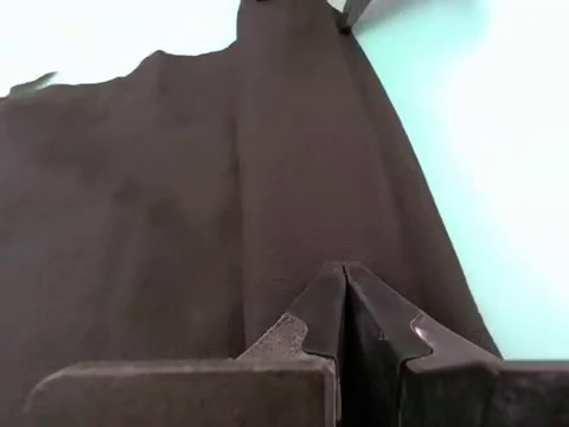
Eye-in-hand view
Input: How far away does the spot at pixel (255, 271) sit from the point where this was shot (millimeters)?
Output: around 148 millimeters
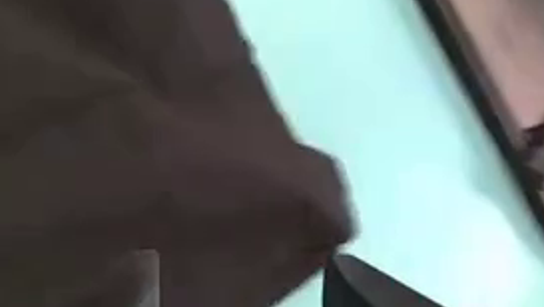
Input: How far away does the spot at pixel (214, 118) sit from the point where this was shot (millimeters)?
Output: around 325 millimeters
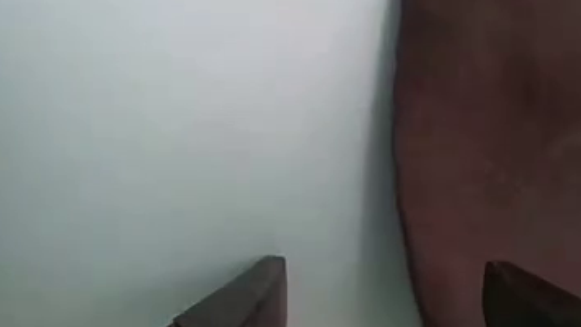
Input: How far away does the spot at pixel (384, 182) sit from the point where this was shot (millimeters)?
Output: around 125 millimeters
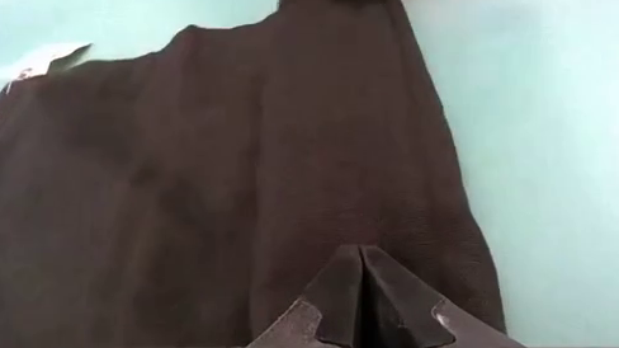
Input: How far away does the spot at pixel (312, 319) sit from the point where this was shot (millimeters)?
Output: around 66 millimeters
